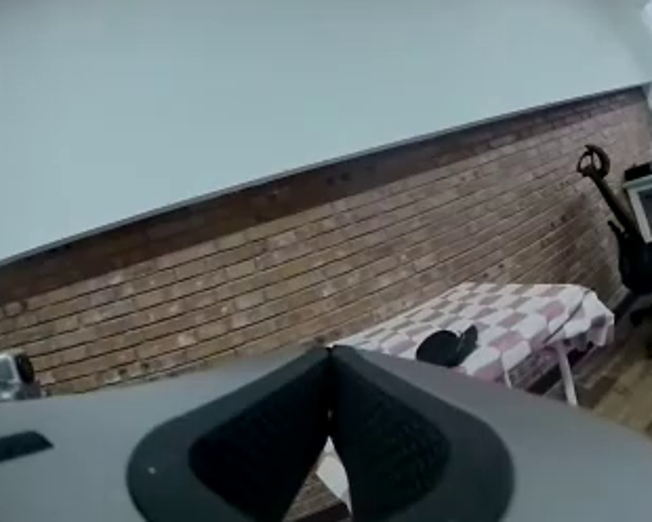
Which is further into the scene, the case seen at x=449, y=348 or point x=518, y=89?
point x=518, y=89
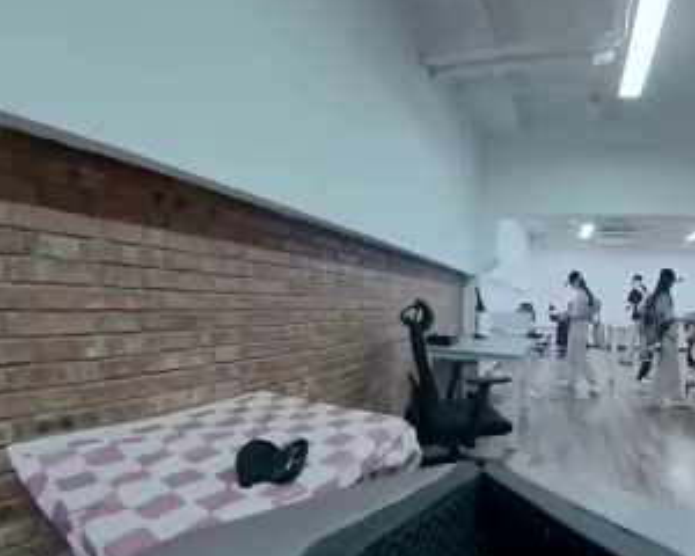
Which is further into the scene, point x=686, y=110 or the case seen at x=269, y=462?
point x=686, y=110
